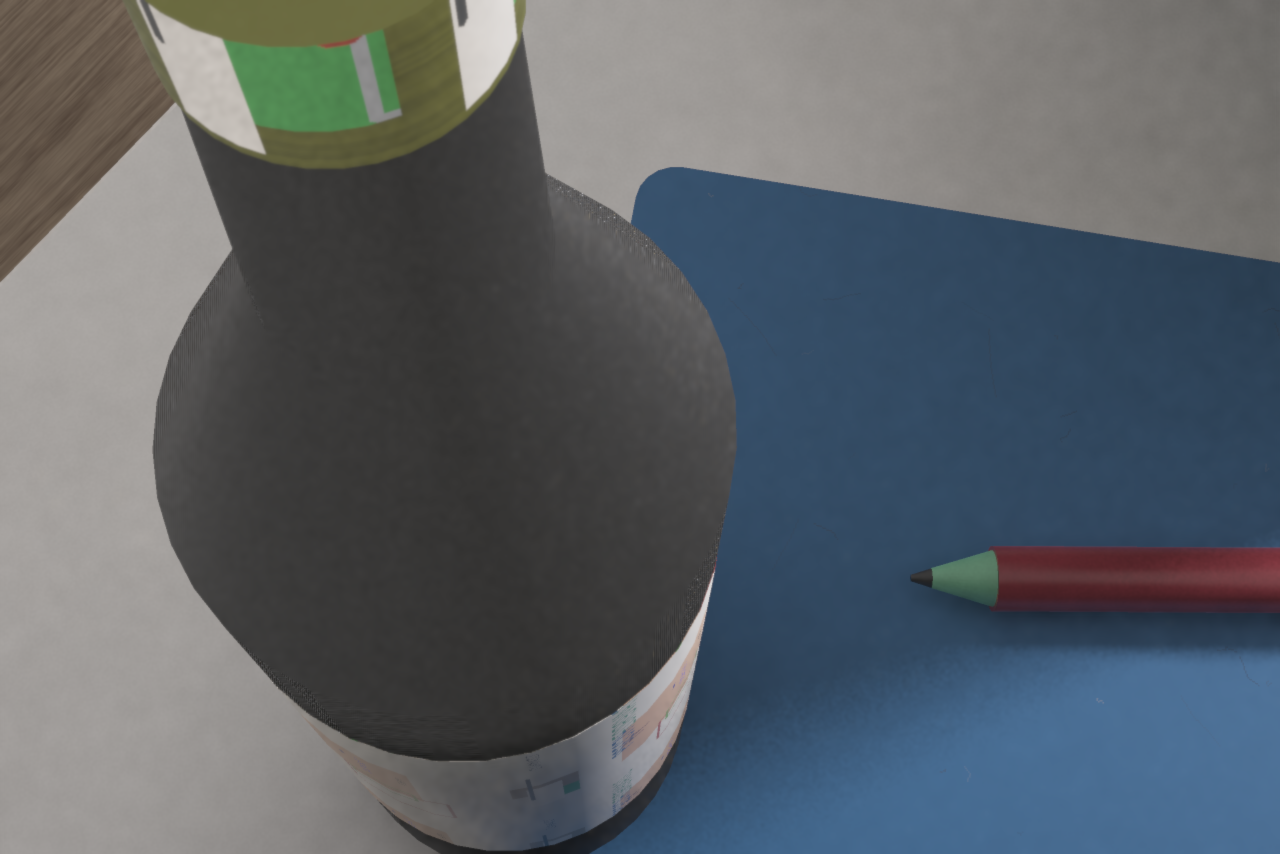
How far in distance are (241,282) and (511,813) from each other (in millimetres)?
147

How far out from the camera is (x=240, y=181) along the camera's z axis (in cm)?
14.2

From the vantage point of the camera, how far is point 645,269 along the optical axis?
21.4cm

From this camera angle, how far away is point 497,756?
0.251m

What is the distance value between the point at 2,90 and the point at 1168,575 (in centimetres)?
99.1

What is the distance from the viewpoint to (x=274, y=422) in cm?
18.7

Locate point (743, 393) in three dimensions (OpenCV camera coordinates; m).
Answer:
(0.025, -0.008, 0.433)

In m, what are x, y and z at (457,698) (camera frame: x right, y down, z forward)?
(-0.022, 0.033, 0.216)

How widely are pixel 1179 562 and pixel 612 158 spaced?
17.1cm

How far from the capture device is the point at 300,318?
164 millimetres

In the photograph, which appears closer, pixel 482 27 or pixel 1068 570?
pixel 482 27

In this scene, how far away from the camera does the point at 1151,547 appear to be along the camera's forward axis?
40.9 cm

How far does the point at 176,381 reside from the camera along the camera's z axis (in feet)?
0.714

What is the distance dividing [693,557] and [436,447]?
0.051 metres

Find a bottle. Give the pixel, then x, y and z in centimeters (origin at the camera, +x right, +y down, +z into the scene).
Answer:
(437, 420), at (-2.1, -0.1, 18.0)

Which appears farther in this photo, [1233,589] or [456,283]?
[1233,589]

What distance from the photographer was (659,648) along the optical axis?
241mm

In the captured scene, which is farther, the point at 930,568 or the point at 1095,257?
the point at 1095,257
